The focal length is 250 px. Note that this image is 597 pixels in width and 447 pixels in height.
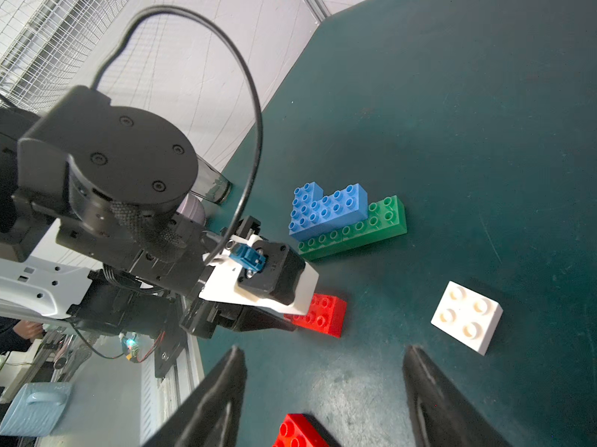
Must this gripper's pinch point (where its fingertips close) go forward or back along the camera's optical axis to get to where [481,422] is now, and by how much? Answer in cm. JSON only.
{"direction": "back", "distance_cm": 3.4}

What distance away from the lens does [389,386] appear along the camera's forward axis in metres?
0.19

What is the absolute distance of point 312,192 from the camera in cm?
30.6

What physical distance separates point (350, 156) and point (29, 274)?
1.451 feet

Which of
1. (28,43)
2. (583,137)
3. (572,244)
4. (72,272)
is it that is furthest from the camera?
(28,43)

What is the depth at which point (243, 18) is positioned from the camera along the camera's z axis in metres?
0.63

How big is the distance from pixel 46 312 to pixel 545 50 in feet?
2.14

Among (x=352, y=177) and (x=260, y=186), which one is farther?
(x=260, y=186)

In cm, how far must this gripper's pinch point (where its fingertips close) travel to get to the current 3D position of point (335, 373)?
15.3

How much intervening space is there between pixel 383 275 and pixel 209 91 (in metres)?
0.62

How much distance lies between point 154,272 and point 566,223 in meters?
0.31

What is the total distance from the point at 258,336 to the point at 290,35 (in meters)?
0.73

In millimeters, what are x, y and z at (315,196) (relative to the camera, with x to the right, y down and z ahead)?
(22, -31, 303)

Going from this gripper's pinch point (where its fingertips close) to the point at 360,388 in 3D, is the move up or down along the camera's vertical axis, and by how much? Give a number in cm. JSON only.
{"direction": "down", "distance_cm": 7.7}

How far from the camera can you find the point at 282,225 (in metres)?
0.38

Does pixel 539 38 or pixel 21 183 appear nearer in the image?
pixel 21 183

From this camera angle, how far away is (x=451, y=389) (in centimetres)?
7.1

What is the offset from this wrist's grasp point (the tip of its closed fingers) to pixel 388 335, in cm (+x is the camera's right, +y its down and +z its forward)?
(6.7, 3.8, 11.6)

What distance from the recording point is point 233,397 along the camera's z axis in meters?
0.09

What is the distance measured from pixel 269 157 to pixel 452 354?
44.7 cm

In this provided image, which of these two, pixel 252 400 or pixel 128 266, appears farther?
pixel 252 400

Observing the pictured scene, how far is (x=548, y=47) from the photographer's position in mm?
236

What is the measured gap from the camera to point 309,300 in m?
0.17

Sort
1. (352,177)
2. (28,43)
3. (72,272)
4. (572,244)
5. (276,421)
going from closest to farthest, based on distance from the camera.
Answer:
1. (572,244)
2. (276,421)
3. (352,177)
4. (72,272)
5. (28,43)

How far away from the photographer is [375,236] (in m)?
0.25

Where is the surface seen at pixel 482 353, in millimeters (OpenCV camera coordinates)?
(122, 80, 159)

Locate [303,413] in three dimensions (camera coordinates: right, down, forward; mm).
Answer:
(5, 160, 228)
